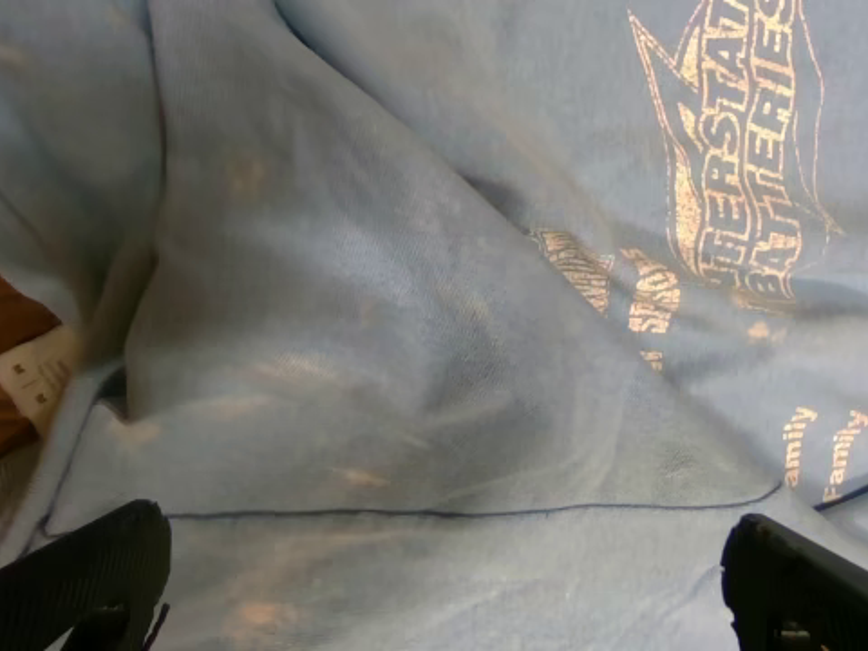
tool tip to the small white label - 114 mm
